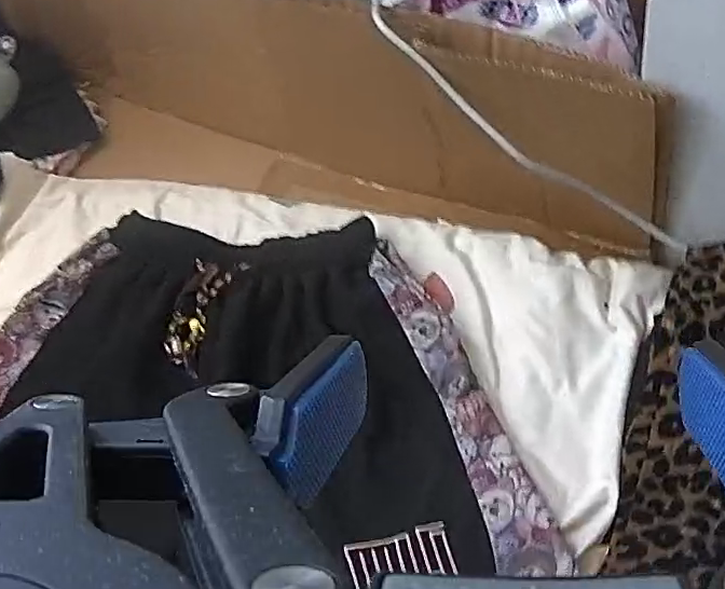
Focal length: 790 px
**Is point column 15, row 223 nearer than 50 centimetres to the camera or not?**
No.

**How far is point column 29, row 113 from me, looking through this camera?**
98.6 centimetres.

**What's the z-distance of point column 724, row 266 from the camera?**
63.5 centimetres.

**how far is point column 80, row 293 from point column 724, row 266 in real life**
63.8 centimetres.

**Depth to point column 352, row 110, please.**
82.1 centimetres.

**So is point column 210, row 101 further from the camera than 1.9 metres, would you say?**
No.

